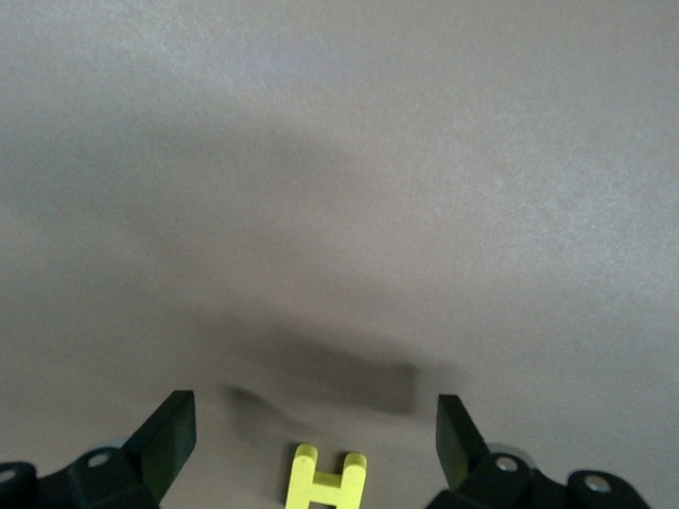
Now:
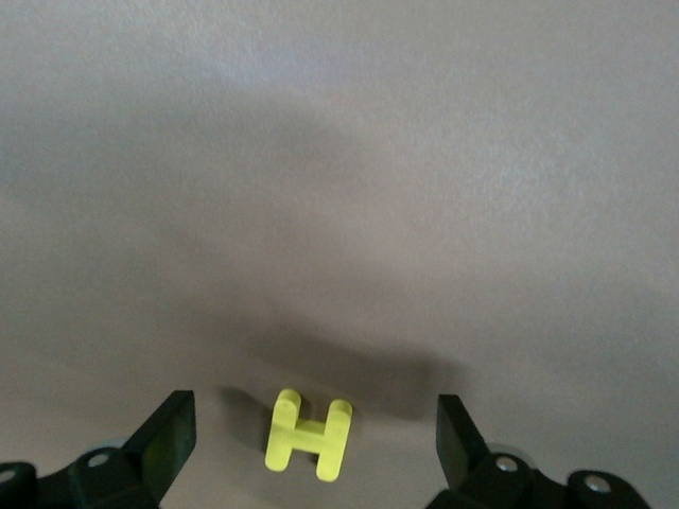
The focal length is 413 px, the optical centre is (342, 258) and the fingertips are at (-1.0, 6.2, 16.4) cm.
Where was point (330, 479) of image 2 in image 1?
out of view
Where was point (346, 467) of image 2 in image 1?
out of view
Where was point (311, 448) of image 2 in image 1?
[328, 500]
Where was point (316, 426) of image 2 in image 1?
[332, 479]
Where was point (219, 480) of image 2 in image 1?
out of view
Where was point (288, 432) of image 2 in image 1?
[306, 485]
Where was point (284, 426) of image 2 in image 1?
[303, 480]
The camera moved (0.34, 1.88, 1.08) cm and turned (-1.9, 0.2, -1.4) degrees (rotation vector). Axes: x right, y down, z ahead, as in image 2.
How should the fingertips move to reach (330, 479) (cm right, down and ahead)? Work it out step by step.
Same point in image 1: out of view, so can't triangulate
Depth ≈ 15.6 cm
Right of the camera = (x - centre x) · depth / focal length = (330 - 342) · 15.6 / 413 = -0.5 cm
Down from the camera = (y - centre y) · depth / focal length = (479 - 258) · 15.6 / 413 = 8.3 cm
From the fingertips = (right, down, depth) - fingertips = (-0.5, 8.3, 15.6) - (-1.0, 6.2, 16.4) = (0.5, 2.1, -0.8) cm
Is that point where the fingertips would close? no
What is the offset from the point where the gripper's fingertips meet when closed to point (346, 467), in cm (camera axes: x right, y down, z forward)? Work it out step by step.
Same point in image 1: out of view, so can't triangulate
Depth ≈ 16.5 cm
Right of the camera = (x - centre x) · depth / focal length = (346 - 342) · 16.5 / 413 = 0.2 cm
Down from the camera = (y - centre y) · depth / focal length = (467 - 258) · 16.5 / 413 = 8.3 cm
From the fingertips = (right, down, depth) - fingertips = (0.2, 8.3, 16.5) - (-1.0, 6.2, 16.4) = (1.2, 2.1, 0.1) cm
Is that point where the fingertips would close? no
